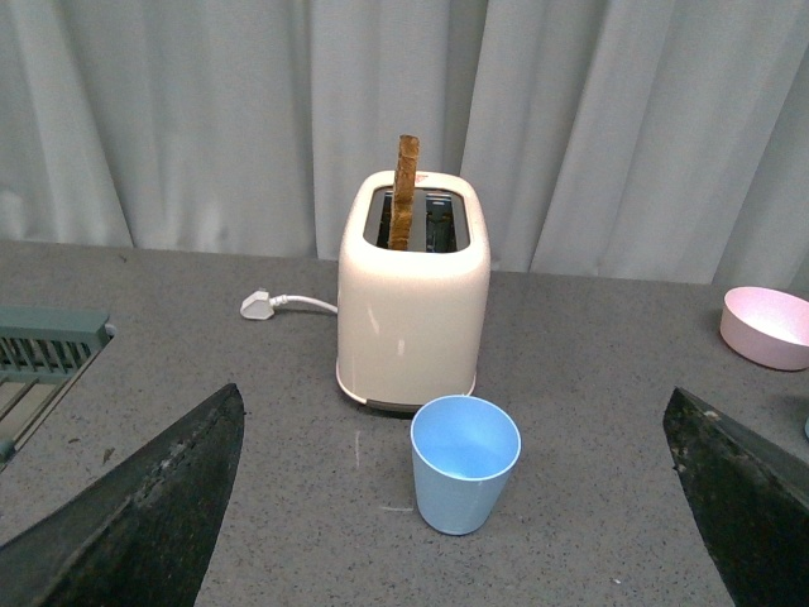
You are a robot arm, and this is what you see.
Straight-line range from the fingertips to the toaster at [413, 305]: 0.308 meters.
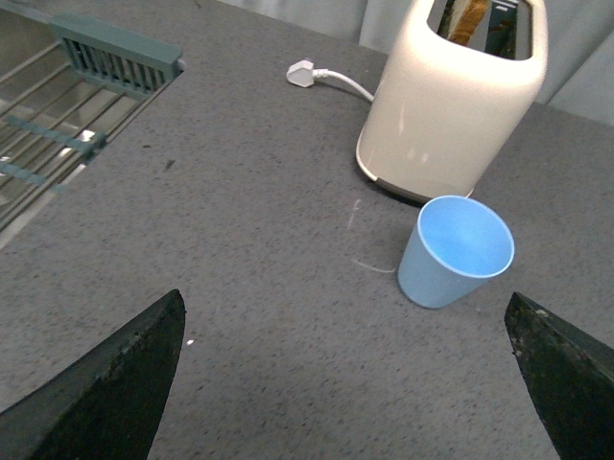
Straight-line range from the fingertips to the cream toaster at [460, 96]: 0.274 meters.
